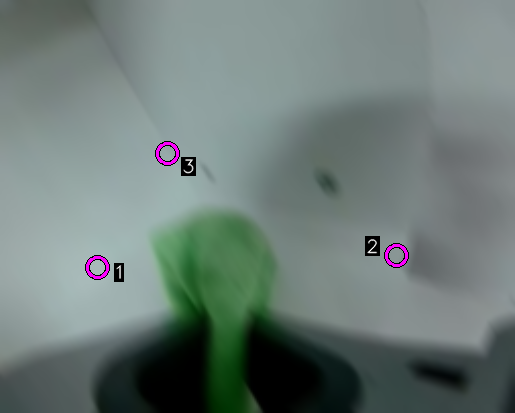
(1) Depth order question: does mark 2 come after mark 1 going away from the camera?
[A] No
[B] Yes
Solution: A
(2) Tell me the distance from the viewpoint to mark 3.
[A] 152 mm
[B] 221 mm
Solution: B
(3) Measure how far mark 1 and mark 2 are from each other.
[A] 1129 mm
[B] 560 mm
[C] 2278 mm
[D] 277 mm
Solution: D
